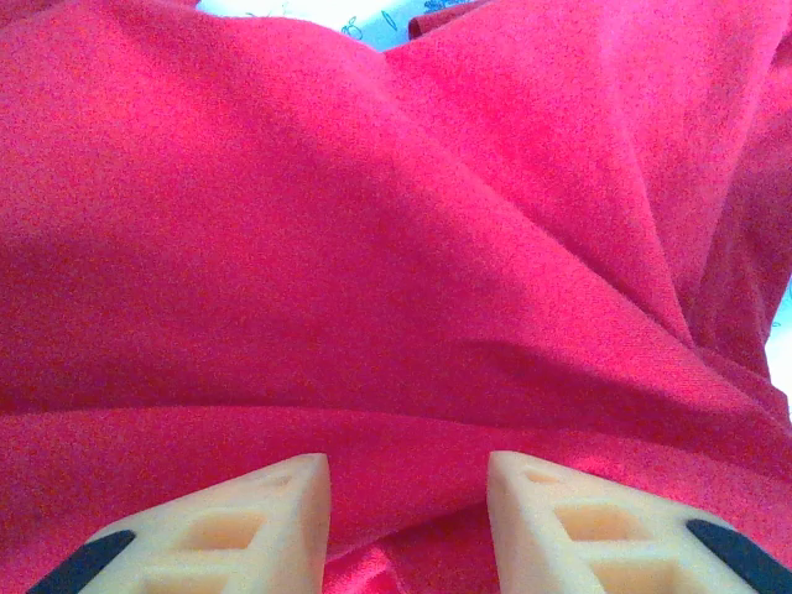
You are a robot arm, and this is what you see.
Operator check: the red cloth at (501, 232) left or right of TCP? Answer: right
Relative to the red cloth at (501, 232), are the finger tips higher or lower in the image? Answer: lower
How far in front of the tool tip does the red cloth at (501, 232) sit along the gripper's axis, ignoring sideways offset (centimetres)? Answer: 5.1 cm
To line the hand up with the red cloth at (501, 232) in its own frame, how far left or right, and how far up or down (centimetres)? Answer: 2.4 cm to the right, then 3.2 cm up
